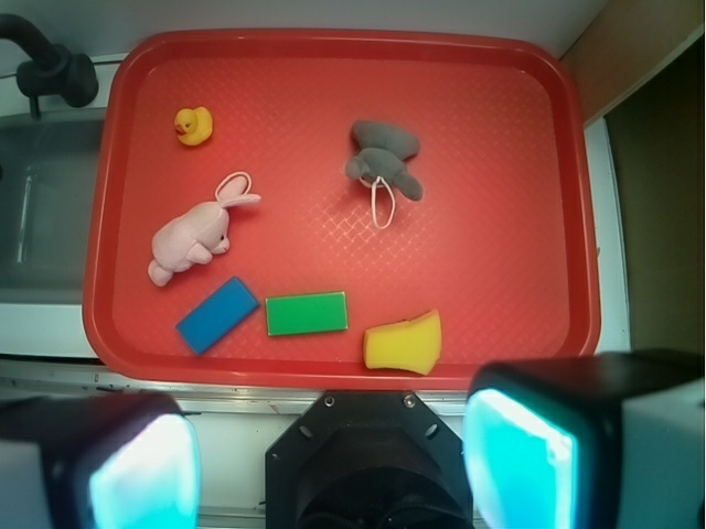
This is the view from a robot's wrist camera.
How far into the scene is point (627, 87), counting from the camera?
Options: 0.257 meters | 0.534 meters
0.257 meters
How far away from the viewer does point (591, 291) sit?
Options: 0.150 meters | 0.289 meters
0.289 meters
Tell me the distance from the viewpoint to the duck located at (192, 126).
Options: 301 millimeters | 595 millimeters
301 millimeters
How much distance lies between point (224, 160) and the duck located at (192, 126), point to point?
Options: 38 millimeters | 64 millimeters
38 millimeters
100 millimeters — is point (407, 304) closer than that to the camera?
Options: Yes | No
No
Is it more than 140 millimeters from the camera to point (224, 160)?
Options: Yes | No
Yes
